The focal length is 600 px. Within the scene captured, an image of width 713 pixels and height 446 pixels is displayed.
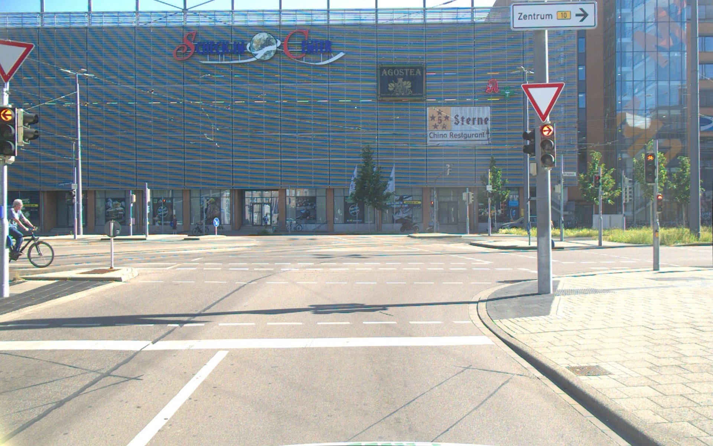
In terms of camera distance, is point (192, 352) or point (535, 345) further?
point (535, 345)

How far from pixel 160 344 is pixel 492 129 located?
2455 inches

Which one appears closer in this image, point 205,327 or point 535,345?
point 535,345

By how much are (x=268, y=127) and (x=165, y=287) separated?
55.5 metres

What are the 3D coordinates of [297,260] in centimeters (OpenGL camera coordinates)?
(-211, -129, -1953)

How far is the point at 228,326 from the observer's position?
8.30 metres

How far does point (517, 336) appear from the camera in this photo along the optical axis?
7852mm

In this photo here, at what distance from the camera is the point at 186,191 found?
67.2m

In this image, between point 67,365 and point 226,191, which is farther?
point 226,191

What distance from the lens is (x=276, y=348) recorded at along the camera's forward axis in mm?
7034

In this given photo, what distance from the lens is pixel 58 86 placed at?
218 ft

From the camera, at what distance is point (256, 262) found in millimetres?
18636

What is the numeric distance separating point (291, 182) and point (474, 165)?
798 inches

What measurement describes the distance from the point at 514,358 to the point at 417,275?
8632mm

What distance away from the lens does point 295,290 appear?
41.0 feet

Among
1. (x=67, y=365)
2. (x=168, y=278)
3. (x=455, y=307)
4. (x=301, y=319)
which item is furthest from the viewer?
(x=168, y=278)

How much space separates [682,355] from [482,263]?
1278 cm

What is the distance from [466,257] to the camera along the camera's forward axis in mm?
21226

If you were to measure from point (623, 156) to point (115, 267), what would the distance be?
210ft

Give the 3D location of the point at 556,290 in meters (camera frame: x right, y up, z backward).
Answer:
(3.94, -1.36, -12.14)

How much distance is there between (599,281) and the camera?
13.7 metres

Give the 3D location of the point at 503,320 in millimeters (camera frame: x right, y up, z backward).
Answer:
(2129, -1448, -9041)

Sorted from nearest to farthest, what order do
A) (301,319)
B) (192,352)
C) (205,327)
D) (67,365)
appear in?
(67,365)
(192,352)
(205,327)
(301,319)
